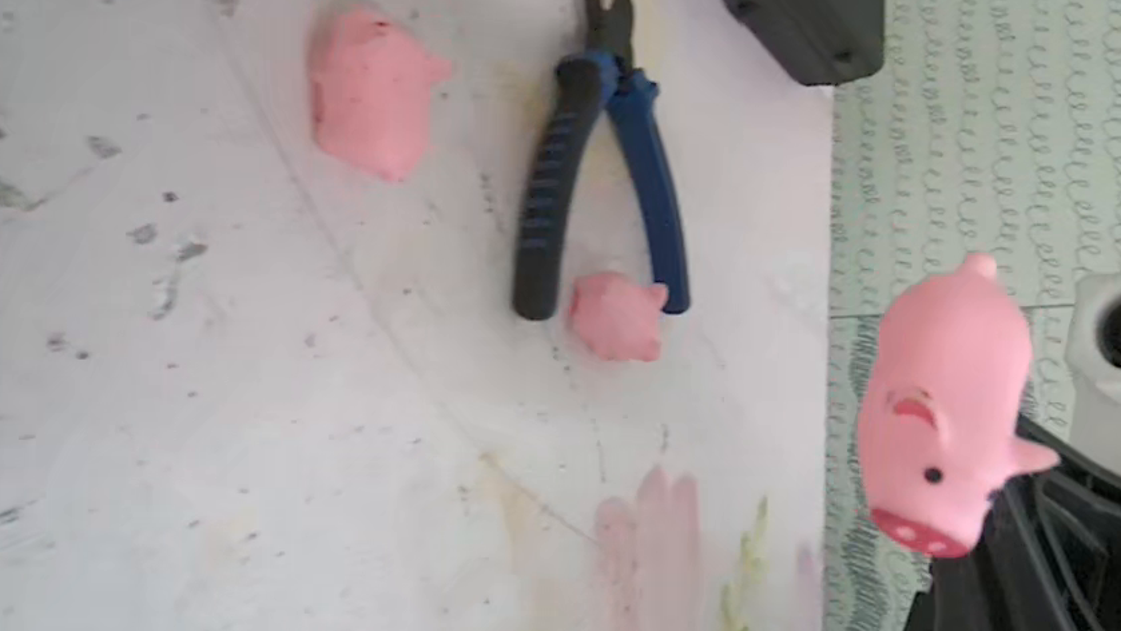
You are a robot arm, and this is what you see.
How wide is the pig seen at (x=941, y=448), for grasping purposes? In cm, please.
2.8 cm
